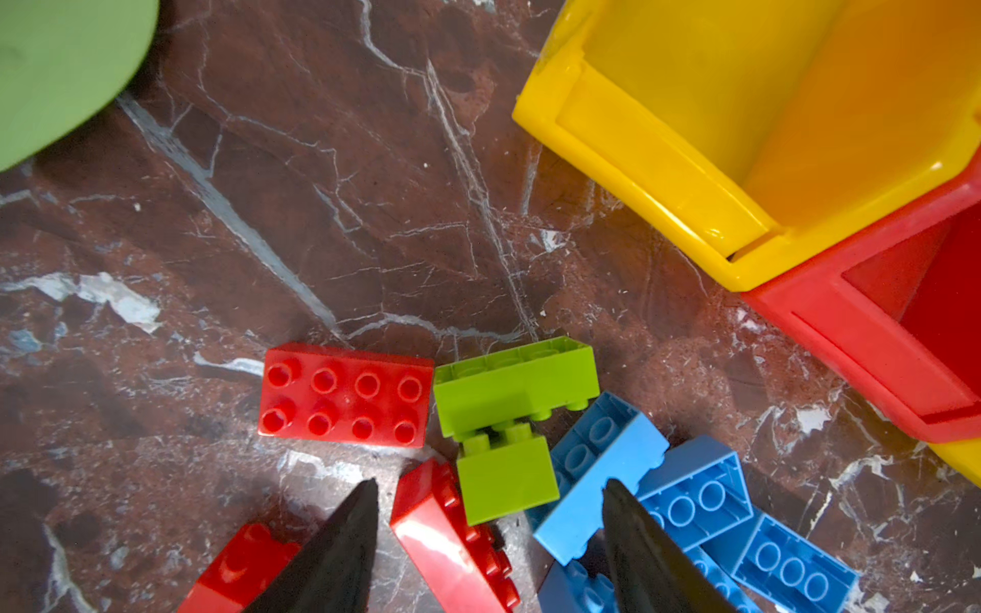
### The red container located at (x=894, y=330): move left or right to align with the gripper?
left

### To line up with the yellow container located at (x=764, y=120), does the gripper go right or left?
right

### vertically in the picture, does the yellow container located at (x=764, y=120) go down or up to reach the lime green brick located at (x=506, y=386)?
down

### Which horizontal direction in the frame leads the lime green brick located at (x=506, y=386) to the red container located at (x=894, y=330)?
right

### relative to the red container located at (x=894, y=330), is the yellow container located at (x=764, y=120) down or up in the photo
up

